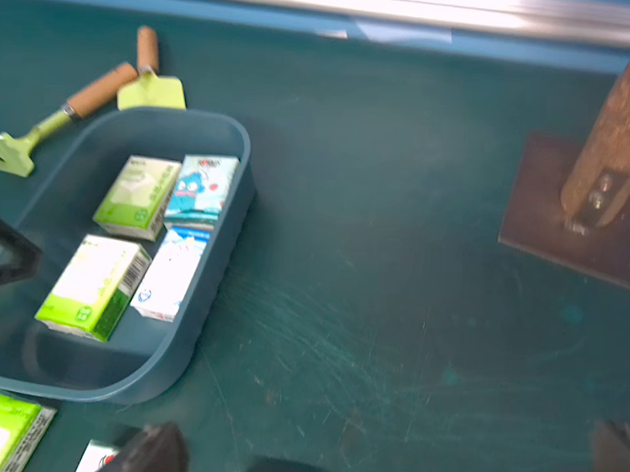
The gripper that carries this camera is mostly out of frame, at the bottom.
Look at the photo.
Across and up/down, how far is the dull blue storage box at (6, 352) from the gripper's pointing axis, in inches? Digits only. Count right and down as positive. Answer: [-11.5, 6.3]
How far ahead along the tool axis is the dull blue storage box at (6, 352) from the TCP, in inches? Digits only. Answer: 7.6
